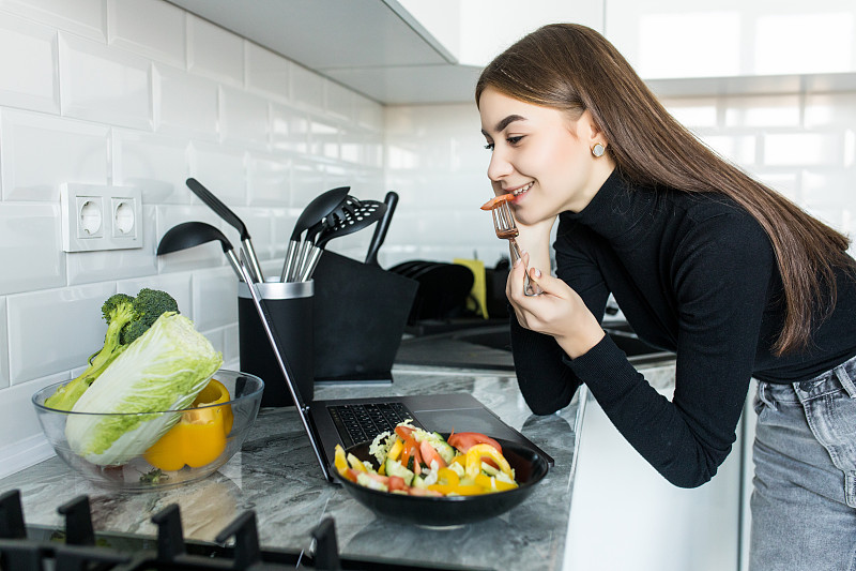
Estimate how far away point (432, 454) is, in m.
0.752
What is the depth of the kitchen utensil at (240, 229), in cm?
107.7
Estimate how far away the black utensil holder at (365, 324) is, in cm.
135.7
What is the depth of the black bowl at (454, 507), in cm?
64.6
